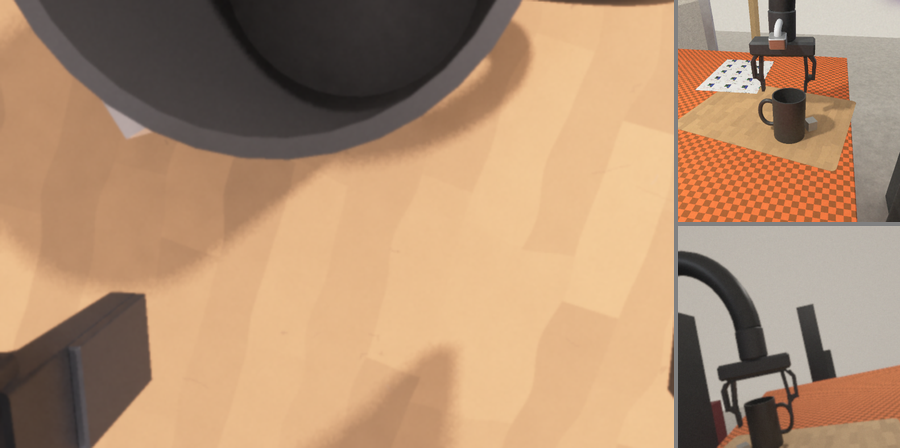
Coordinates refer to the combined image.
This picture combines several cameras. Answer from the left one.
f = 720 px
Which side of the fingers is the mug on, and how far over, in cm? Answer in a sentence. Relative to the jaws, the side-to-side position of the mug is 3 cm left.
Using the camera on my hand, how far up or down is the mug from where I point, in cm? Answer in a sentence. The up/down move of the end effector in its own frame that lines it up with the mug is 7 cm up.
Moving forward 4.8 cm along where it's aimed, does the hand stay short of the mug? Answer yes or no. Yes.
